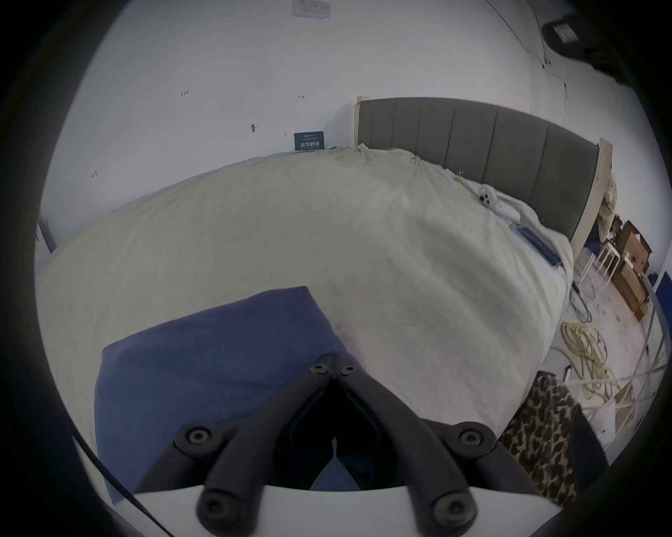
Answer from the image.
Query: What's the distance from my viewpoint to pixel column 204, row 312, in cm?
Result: Looks like 16.0 centimetres.
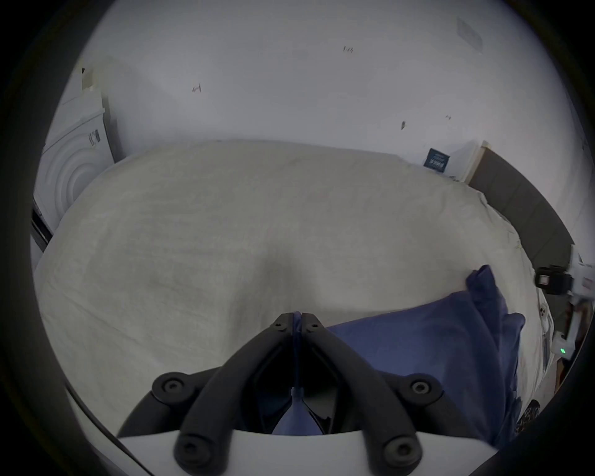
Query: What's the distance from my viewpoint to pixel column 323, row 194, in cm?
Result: Looks like 38.7 centimetres.
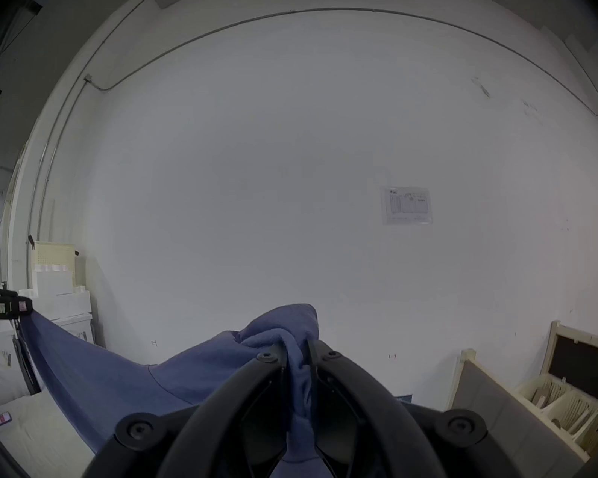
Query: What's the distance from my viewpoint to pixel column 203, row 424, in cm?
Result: Looks like 4.1 centimetres.
